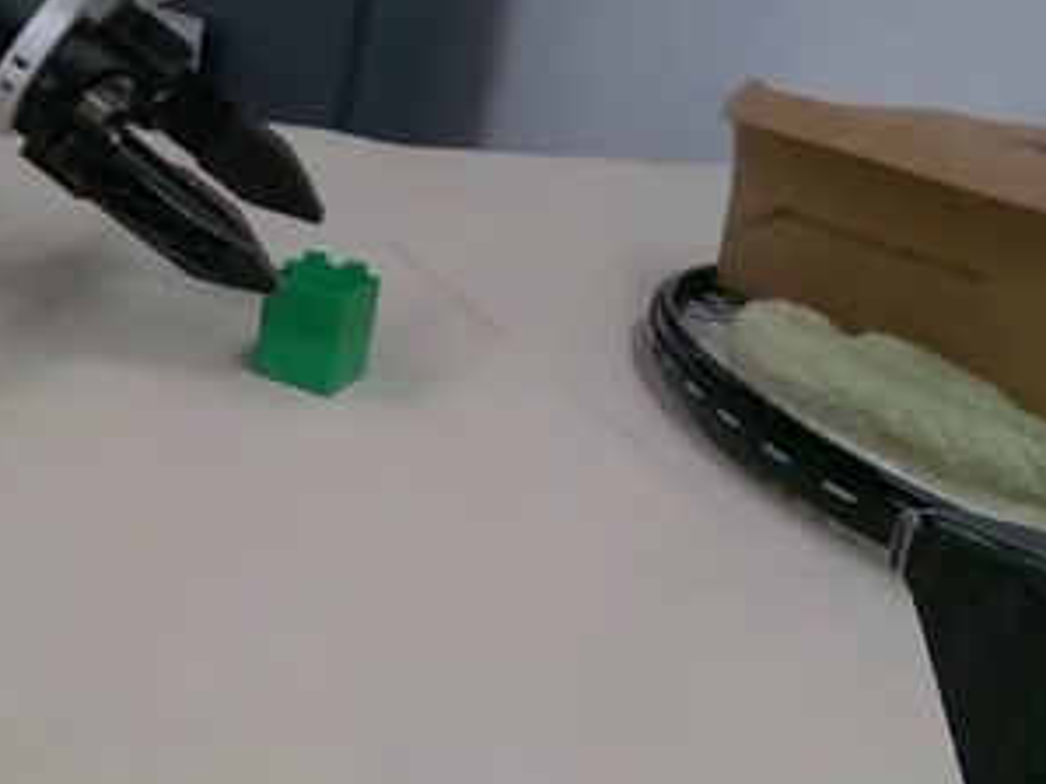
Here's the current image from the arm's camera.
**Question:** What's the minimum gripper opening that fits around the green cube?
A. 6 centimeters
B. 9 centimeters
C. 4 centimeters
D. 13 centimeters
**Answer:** C. 4 centimeters

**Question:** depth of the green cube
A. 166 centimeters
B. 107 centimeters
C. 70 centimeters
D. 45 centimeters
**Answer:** D. 45 centimeters

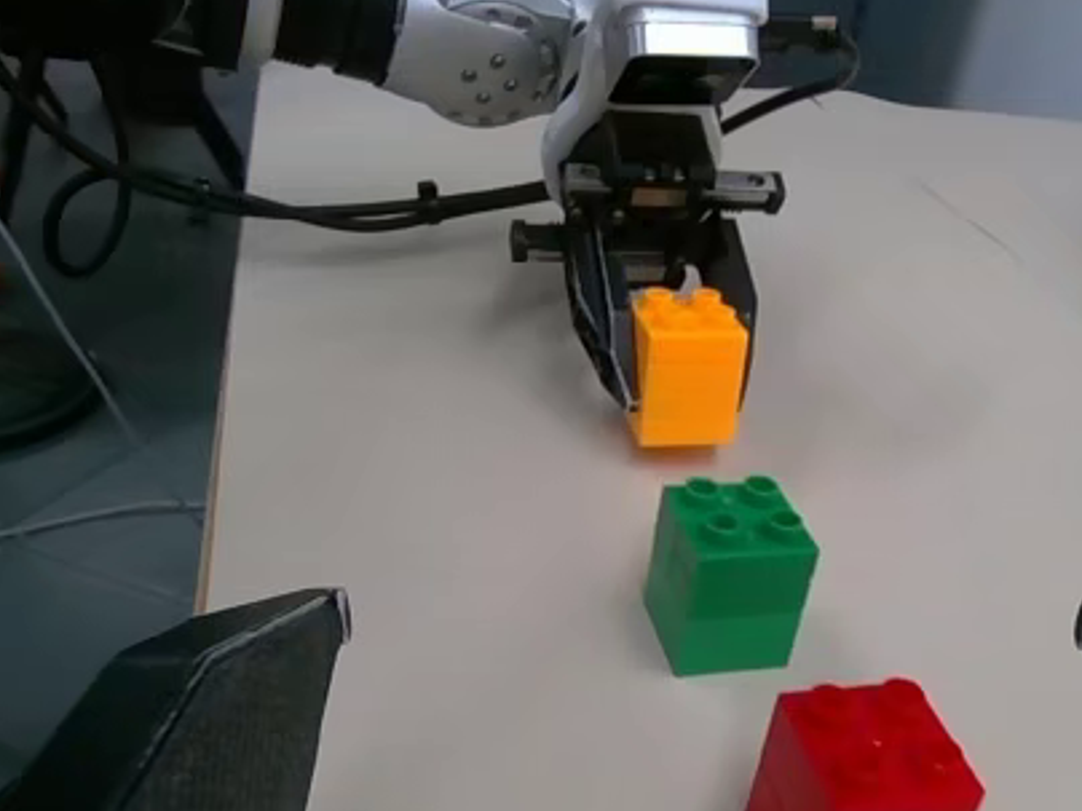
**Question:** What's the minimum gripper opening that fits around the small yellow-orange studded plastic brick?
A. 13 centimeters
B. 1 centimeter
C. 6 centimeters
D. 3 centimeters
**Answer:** D. 3 centimeters

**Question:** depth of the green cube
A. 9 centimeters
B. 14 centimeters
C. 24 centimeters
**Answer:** C. 24 centimeters

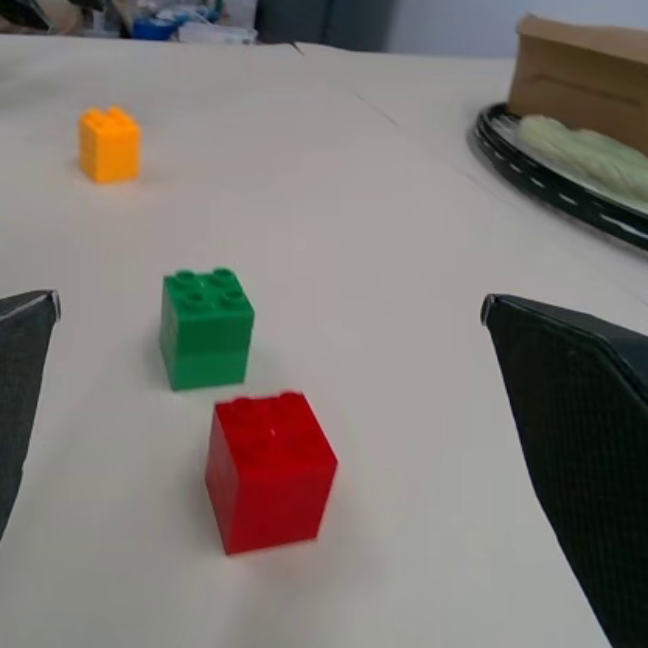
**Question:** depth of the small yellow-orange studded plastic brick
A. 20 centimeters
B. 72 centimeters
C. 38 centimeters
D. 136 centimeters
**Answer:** C. 38 centimeters

